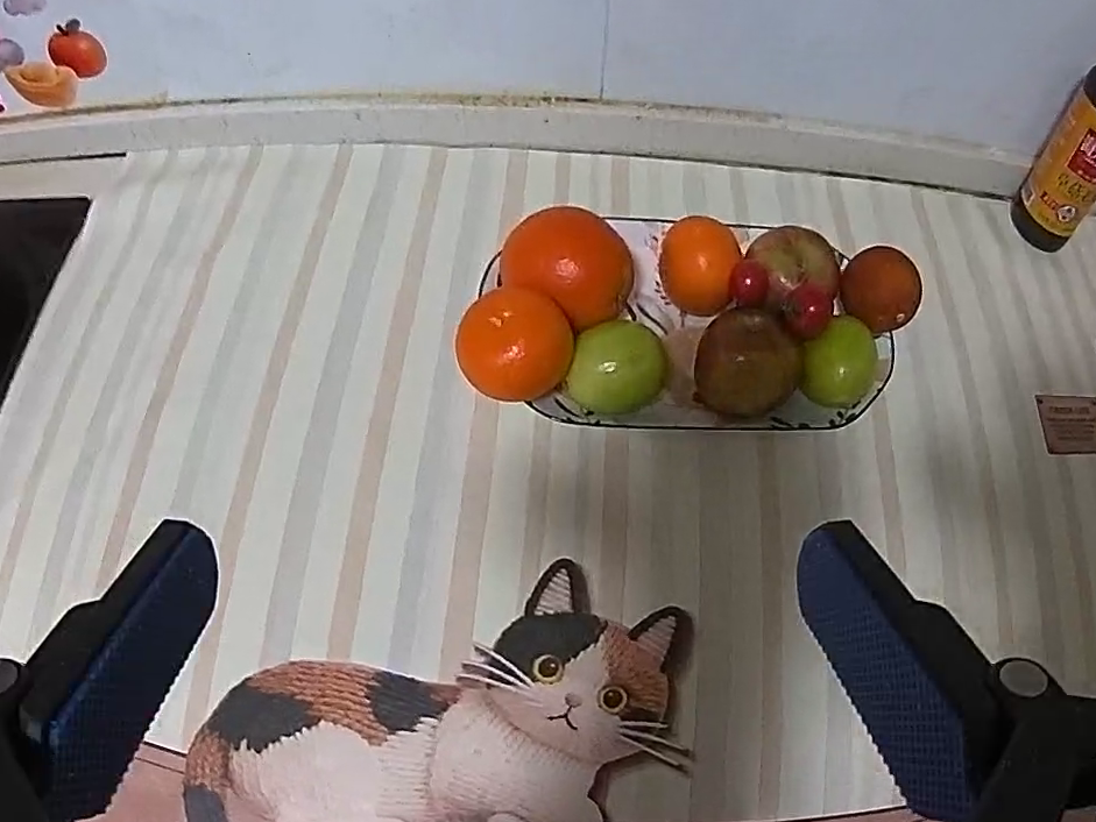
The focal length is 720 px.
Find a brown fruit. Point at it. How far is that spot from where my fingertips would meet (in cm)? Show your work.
Where the fingertips would meet: at (502, 504), depth ≈ 13.1 cm
Brown fruit: at (748, 359), depth ≈ 38.3 cm
Ahead = object depth − fingertip depth = 38.3 − 13.1 = 25.2 cm
Right of the fingertips ≈ 13.7 cm
Down from the fingertips ≈ -1.2 cm
Total distance = √(ahead² + right² + down²) = √(25.2² + 13.7² + (-1.2)²) = 28.7 cm
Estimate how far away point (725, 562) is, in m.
0.38
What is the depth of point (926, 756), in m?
0.06
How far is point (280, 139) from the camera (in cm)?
57.0
